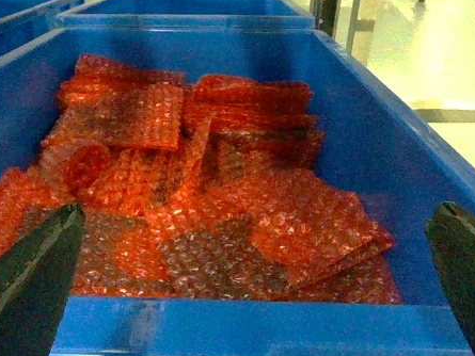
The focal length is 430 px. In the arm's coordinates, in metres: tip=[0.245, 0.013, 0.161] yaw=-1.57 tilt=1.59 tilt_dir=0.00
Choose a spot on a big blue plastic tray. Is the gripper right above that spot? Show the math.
Big blue plastic tray: pixel (132, 334)
Going straight down, the gripper lands at: (243, 349)
Error right in the picture ~ -0.034 m
Error up in the picture ~ 0.005 m
Picture right, in the arm's axes = (cos(yaw), sin(yaw)) = (cos(-1.57), sin(-1.57)) = (0.001, -1.000)
Picture up, in the arm's axes = (-sin(yaw), cos(yaw)) = (1.000, 0.001)
Move = error right * picture right + error up * picture up = -0.034 * (0.001, -1.000) + 0.005 * (1.000, 0.001) = (0.005, 0.034) m
New position = tip + move = (0.245, 0.013) + (0.005, 0.034) = (0.250, 0.047) m
Length of the move = sqrt(0.005**2 + 0.034**2) = 0.034 m
Lined up (within 0.02 m)? 0.034 >= 0.02, so no
